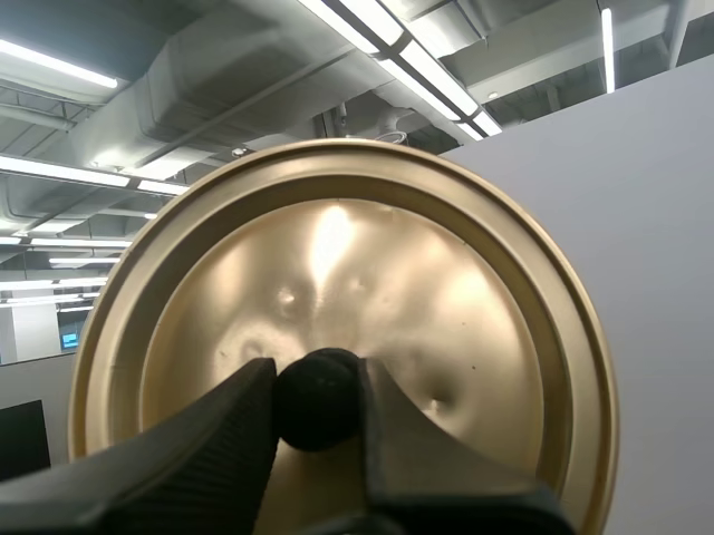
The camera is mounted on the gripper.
I'm checking: the spot at (35,383) further than 6 m from the camera?
No

How far away does the spot at (46,406) sit from the point where this was shot? No need to be exact.
The camera is 2.6 m from the spot at (46,406).

I want to know how far the spot at (154,118) is from the spot at (325,57). No need to be exact.
Roughly 1.1 m in a straight line.

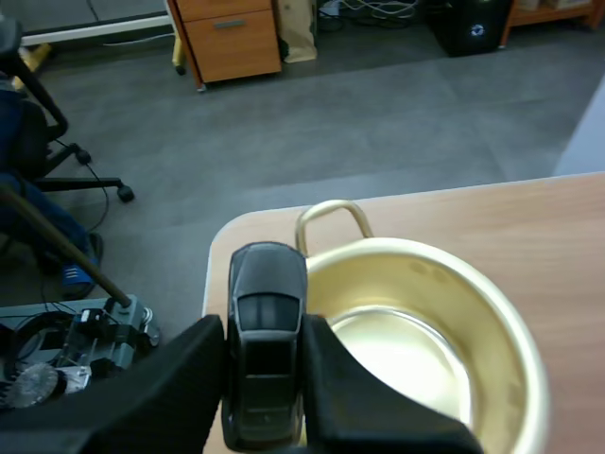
I'm checking: the spot at (122,26) further than 4 m from the camera?
No

How far away does the open pot at (496,331) sit from the point where this was shot? No need to be exact.
The camera is 0.2 m from the open pot at (496,331).

I want to know how far the open pot at (496,331) is from the car at (266,331). No need to be exact.
Roughly 0.2 m in a straight line.

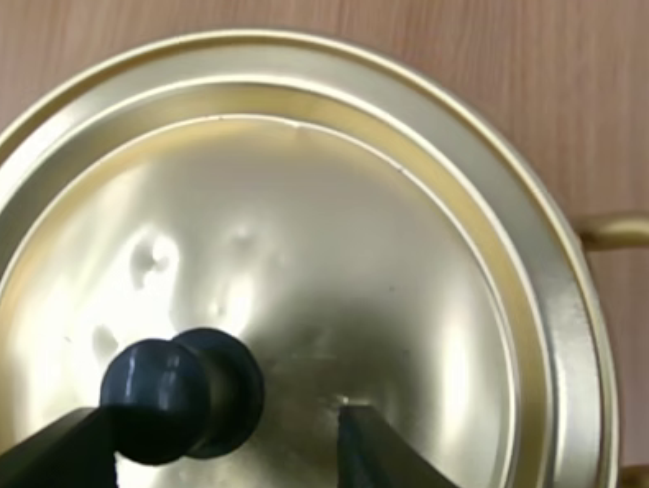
I'm checking: the spot at (426,45) further than 0.1 m from the camera?
Yes

How far away does the spot at (636,311) sit from the point where this was shot? No need to be exact.
The camera is 0.2 m from the spot at (636,311).

I want to know how far the spot at (349,350) is from the spot at (636,311). No need to be exact.
Roughly 0.1 m in a straight line.

